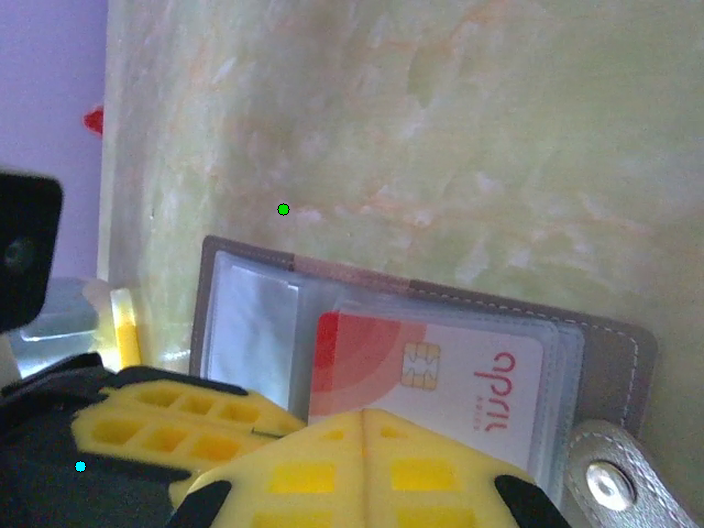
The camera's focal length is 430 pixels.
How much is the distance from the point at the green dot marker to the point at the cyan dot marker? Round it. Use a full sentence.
From the point at the green dot marker to the point at the cyan dot marker it is 13 centimetres.
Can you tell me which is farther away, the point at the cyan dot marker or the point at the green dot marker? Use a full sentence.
Of the point at the cyan dot marker and the point at the green dot marker, the one farther from the camera is the point at the green dot marker.
